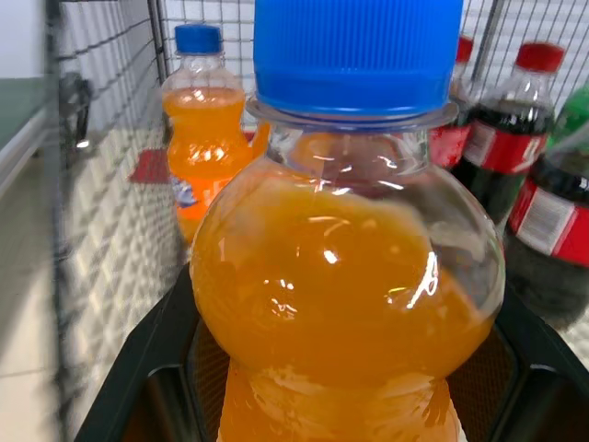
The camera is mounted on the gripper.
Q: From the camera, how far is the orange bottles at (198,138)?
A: approx. 241 mm
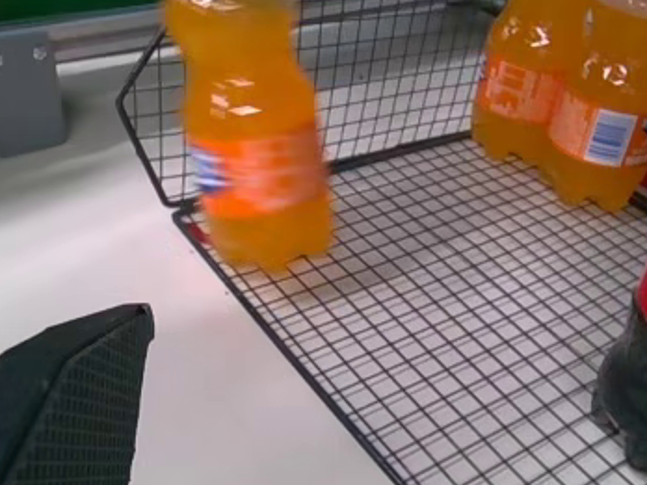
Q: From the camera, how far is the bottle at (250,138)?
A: approx. 303 mm
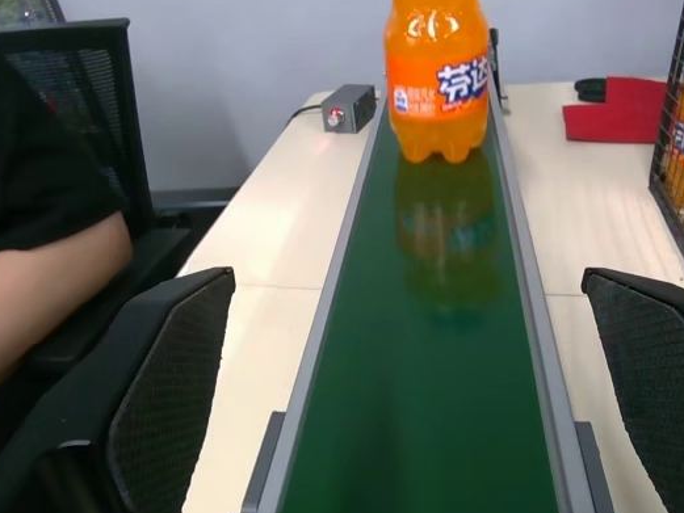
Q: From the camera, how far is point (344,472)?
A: approx. 157 mm
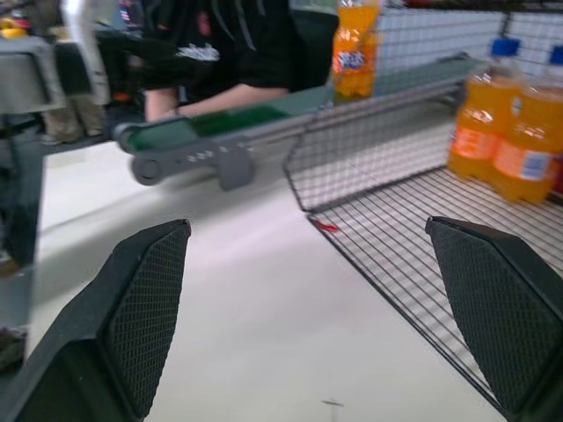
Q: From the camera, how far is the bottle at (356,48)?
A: approx. 479 mm
